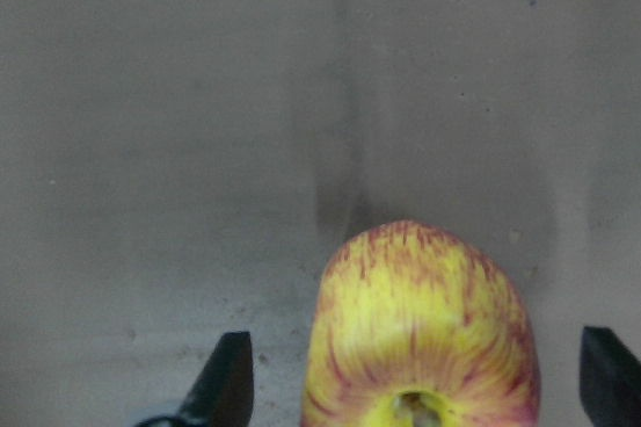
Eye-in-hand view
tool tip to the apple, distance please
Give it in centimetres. 4.2 cm
